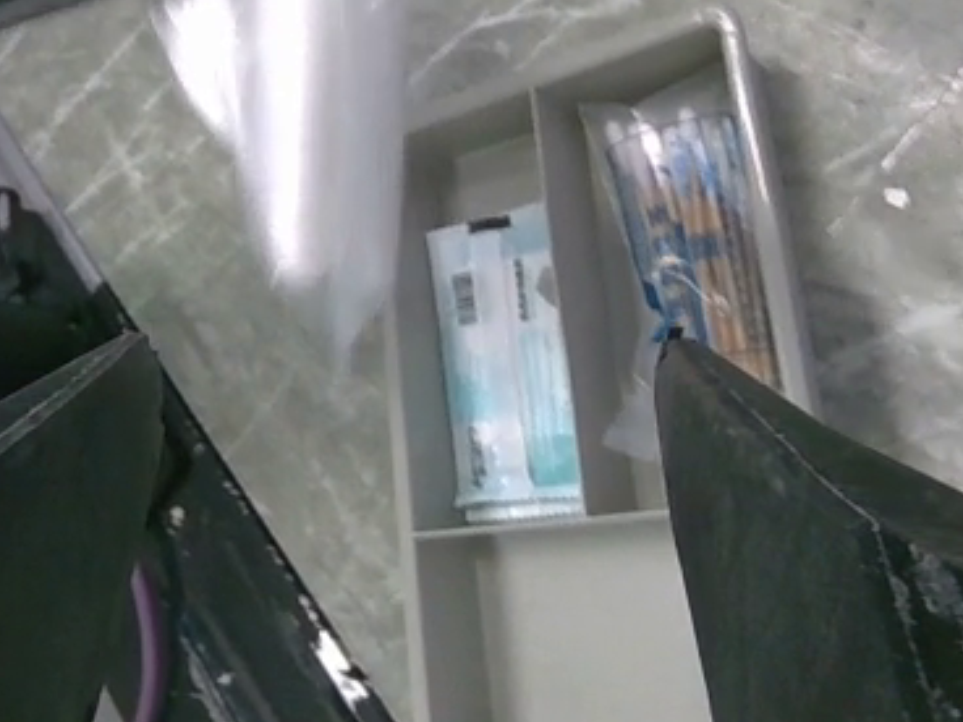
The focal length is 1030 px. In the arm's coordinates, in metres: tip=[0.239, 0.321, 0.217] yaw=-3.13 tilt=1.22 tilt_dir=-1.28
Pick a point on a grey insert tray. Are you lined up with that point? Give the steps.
Grey insert tray: at (561, 702)
Going straight down, the gripper lands at: (843, 431)
Offset right in the image ≈ -0.100 m
Offset up in the image ≈ -0.085 m
Image right, in the arm's axes = (cos(yaw), sin(yaw)) = (cos(-3.13), sin(-3.13)) = (-1.000, -0.012)
Image up, in the arm's axes = (-sin(yaw), cos(yaw)) = (0.012, -1.000)
Move = offset right × image right + offset up × image up = -0.100 × (-1.000, -0.012) + (-0.085) × (0.012, -1.000) = (0.099, 0.086) m
Target = tip + move = (0.239, 0.321) + (0.099, 0.086) = (0.338, 0.407) m
Length of the move = √(0.099² + 0.086²) = 0.131 m
Lined up (within 0.02 m)? 0.131 ≥ 0.02, so no
